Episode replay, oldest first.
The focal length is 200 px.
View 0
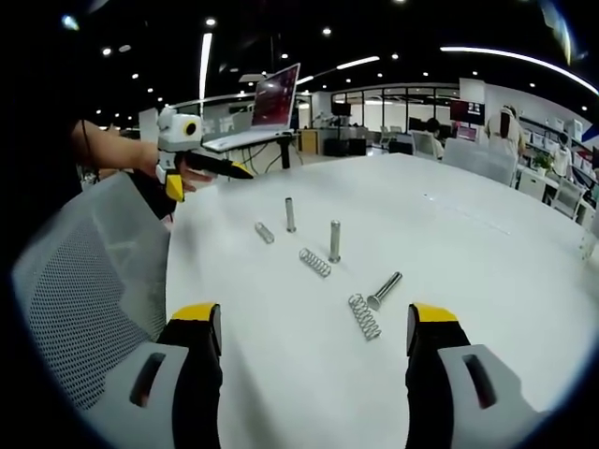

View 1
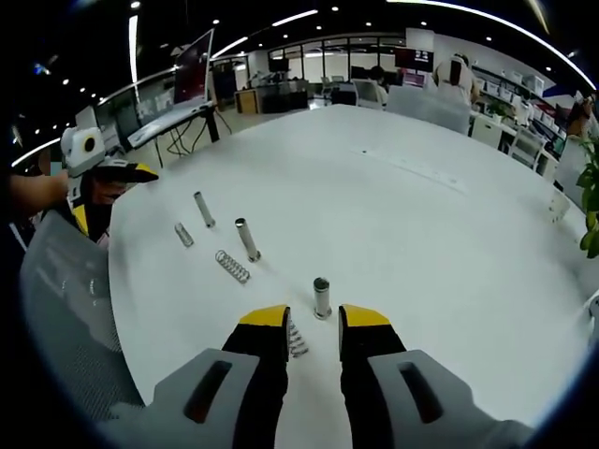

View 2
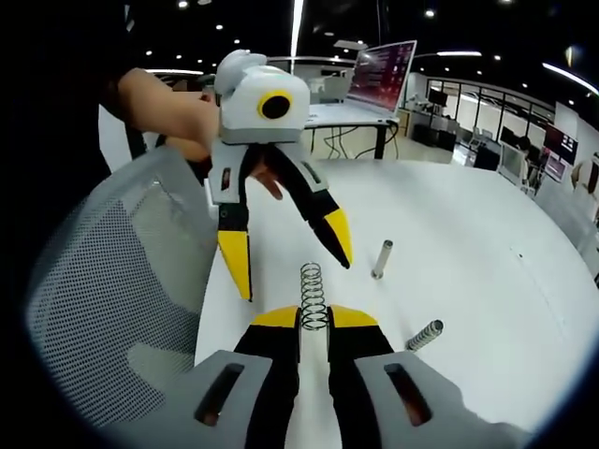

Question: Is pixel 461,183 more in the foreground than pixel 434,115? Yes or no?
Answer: Yes.

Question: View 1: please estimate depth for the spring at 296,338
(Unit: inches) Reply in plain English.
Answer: The depth of the spring at 296,338 is 6.2 in.

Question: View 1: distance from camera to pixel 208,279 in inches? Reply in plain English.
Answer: The estimated depth of pixel 208,279 from the camera is 8.3 in.

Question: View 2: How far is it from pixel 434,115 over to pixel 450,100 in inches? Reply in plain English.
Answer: Pixel 434,115 and pixel 450,100 are 56.3 in apart.

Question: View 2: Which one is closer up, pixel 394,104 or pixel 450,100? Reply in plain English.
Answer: When pixel 394,104 and pixel 450,100 are compared by distance to the camera, the closer is pixel 394,104.

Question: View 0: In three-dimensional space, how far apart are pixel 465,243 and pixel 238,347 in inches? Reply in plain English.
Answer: A string stretched from pixel 465,243 to pixel 238,347 would measure 14.8 in.

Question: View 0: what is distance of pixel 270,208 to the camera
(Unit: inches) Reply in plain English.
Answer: Seen from the camera, pixel 270,208 lies at a depth of 17.0 in.

